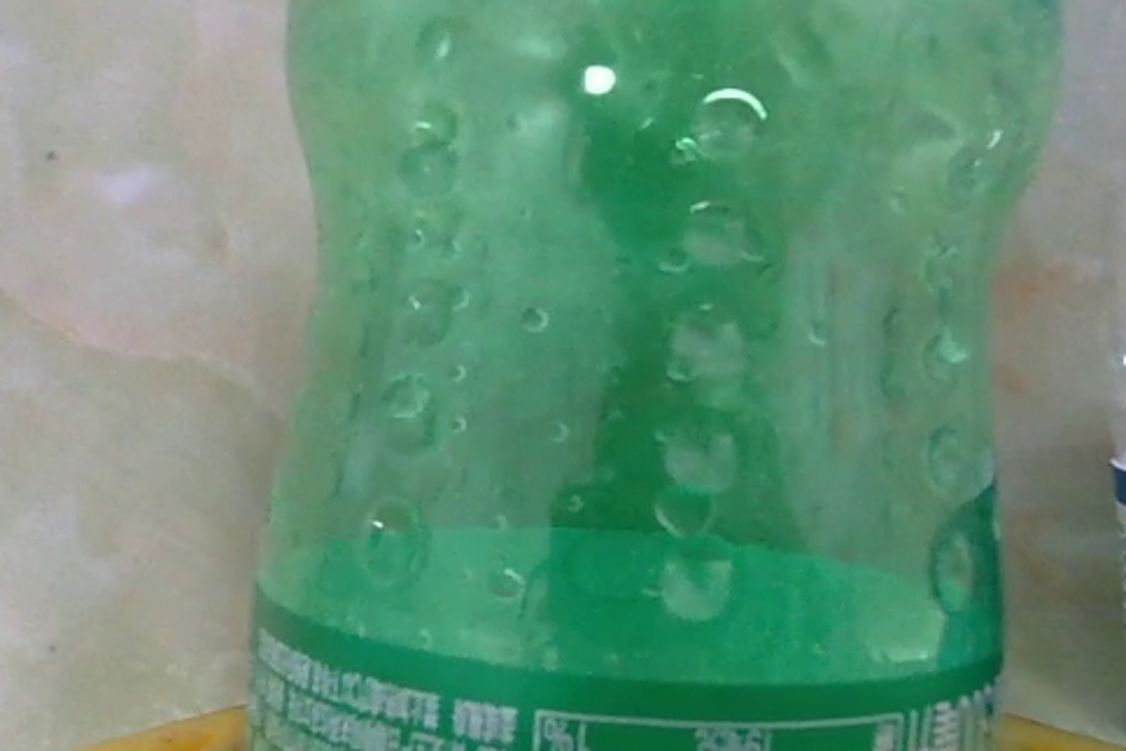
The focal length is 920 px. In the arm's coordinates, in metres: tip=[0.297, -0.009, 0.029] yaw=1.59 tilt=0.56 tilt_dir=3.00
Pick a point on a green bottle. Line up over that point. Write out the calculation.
Green bottle: pixel (625, 677)
Going straight down, the gripper lands at: (612, 696)
Offset right in the picture ≈ -0.002 m
Offset up in the picture ≈ 0.011 m
Picture right, in the arm's axes = (cos(yaw), sin(yaw)) = (cos(1.59), sin(1.59)) = (-0.019, 1.000)
Picture up, in the arm's axes = (-sin(yaw), cos(yaw)) = (-1.000, -0.019)
Move = offset right × picture right + offset up × picture up = -0.002 × (-0.019, 1.000) + 0.011 × (-1.000, -0.019) = (-0.011, -0.002) m
New position = tip + move = (0.297, -0.009) + (-0.011, -0.002) = (0.286, -0.011) m
Length of the move = √((-0.011)² + (-0.002)²) = 0.011 m
Lined up before the move (within 0.02 m)? 0.011 < 0.02, so yes
